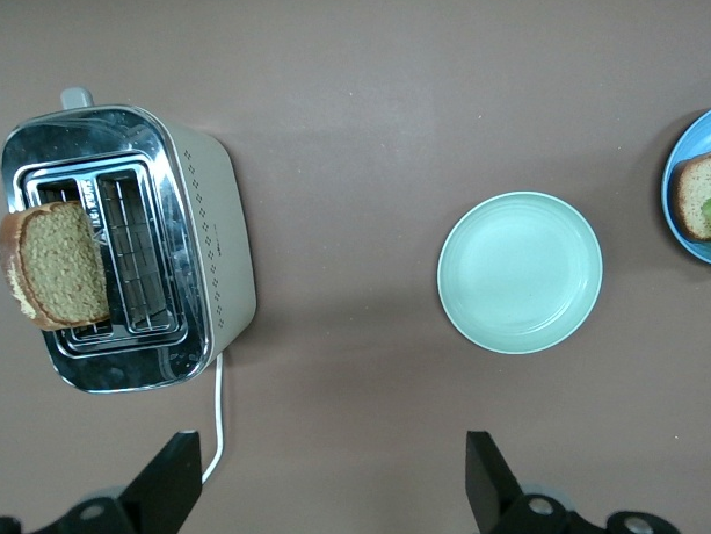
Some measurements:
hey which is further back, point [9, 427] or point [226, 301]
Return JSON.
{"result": "point [9, 427]"}
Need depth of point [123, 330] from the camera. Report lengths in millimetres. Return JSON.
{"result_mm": 401}
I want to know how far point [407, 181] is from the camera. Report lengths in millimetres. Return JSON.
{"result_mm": 548}
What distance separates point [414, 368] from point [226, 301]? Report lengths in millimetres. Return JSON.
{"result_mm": 263}
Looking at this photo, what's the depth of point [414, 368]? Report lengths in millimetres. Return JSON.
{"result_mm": 582}
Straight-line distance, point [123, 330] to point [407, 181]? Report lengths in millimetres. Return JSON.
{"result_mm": 347}
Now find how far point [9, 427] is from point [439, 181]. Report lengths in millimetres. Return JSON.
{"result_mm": 660}
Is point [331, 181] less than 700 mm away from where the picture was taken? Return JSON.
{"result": true}
